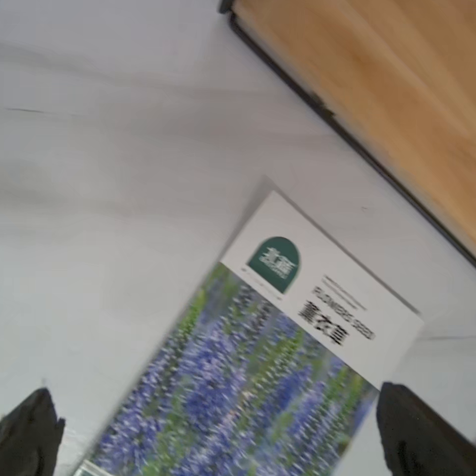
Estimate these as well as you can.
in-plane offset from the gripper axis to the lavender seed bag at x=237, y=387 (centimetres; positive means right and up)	(1.7, -6.3)
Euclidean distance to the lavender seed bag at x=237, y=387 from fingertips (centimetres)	8.2
